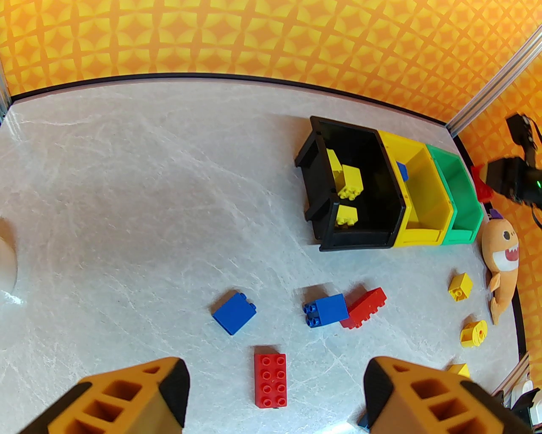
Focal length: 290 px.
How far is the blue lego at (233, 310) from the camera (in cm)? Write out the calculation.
Actual span ≈ 3.2 cm
Edges: (225, 302), (245, 323)
Span in pixels = √((245 - 225)² + (323 - 302)²) = 29 px
Depth = focal length · actual span / span in pixels = 290 · 3.2 / 29 = 32.0 cm
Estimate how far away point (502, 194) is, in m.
0.32
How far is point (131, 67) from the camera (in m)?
0.41
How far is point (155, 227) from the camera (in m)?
0.33
